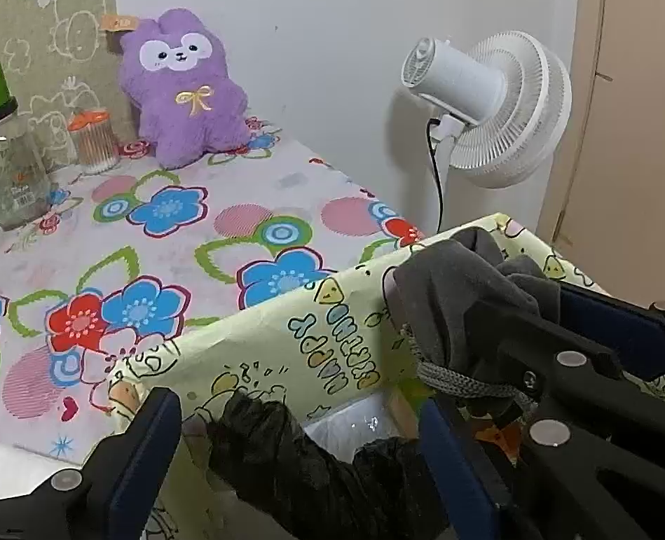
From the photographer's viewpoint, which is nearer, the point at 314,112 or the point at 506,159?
the point at 506,159

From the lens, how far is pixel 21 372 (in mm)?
248

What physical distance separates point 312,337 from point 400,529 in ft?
0.270

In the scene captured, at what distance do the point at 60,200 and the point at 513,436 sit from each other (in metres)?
0.511

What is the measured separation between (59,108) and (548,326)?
0.613 m

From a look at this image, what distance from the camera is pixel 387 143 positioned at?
82.9 cm

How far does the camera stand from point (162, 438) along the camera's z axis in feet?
0.307

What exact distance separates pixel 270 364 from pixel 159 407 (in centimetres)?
7.2

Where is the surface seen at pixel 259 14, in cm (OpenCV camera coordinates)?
(-10.1, -38.3, 55.6)

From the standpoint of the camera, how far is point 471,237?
14.3cm

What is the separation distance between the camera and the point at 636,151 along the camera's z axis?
85.1cm

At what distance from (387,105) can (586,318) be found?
2.424 ft

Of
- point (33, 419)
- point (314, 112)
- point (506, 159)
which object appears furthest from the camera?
point (314, 112)

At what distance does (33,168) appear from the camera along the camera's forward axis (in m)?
0.386

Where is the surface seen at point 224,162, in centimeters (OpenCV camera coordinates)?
(-12.3, -12.5, 47.5)

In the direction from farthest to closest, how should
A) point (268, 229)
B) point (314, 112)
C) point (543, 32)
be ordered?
point (543, 32) > point (314, 112) > point (268, 229)

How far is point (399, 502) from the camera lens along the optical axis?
0.421 ft

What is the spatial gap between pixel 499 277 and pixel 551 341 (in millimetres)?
30

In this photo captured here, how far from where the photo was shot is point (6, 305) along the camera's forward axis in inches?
11.84

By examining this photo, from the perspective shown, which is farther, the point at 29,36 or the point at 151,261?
the point at 29,36

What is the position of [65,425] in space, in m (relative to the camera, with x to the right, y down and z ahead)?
(-0.165, 0.097, 0.219)

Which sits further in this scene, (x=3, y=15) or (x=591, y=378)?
(x=3, y=15)

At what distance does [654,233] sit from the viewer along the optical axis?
0.872m
